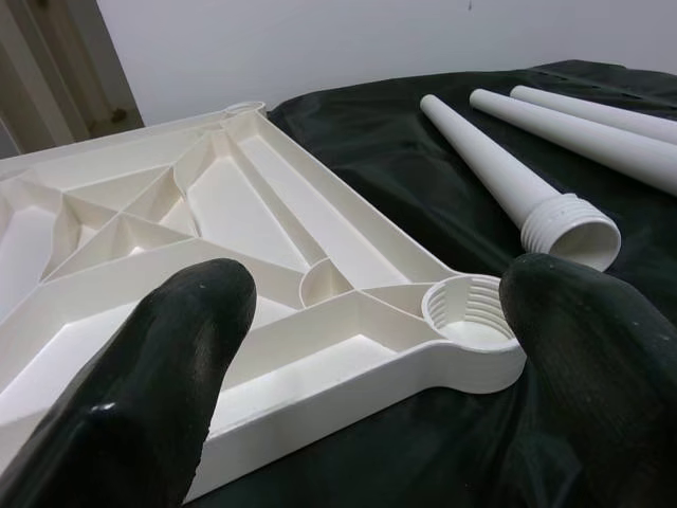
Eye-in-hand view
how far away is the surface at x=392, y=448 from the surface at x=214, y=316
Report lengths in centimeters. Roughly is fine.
The direct distance between the surface at x=214, y=316 and the surface at x=392, y=448 works out to 14 centimetres.
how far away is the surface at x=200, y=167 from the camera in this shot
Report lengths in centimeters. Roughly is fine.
In camera coordinates, the surface at x=200, y=167 has a depth of 47 centimetres.
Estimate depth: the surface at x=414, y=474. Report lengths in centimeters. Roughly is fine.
The surface at x=414, y=474 appears at a camera distance of 17 centimetres.
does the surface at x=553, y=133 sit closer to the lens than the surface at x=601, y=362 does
nope
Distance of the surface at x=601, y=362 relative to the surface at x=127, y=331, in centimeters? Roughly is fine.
distance from the surface at x=127, y=331 to the surface at x=601, y=362 is roughly 7 centimetres
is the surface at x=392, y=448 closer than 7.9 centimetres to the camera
nope
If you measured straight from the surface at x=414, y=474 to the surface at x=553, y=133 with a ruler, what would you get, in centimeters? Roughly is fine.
Going straight from the surface at x=414, y=474 to the surface at x=553, y=133 covers 39 centimetres.
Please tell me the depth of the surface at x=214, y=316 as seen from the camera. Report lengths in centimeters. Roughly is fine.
From where the picture was taken, the surface at x=214, y=316 is about 8 centimetres away.
